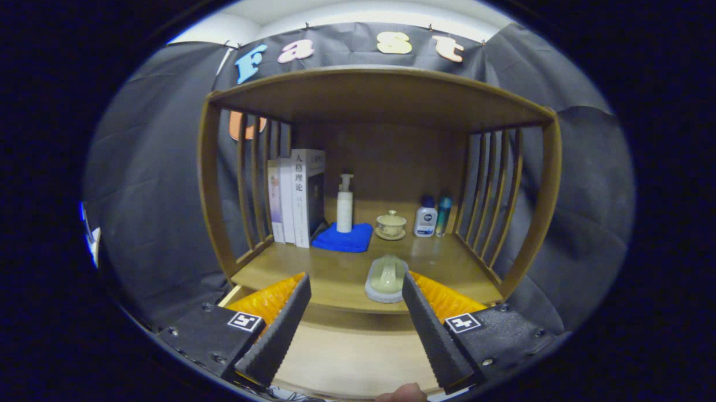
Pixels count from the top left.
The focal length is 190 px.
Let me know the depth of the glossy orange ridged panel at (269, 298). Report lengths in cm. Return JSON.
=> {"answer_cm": 9.2}
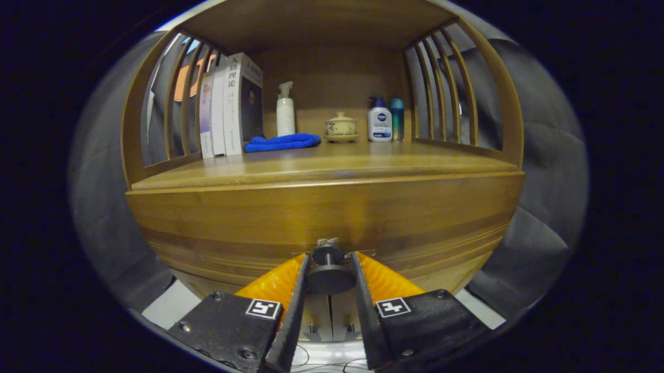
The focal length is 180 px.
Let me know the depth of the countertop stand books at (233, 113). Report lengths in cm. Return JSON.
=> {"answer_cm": 26.8}
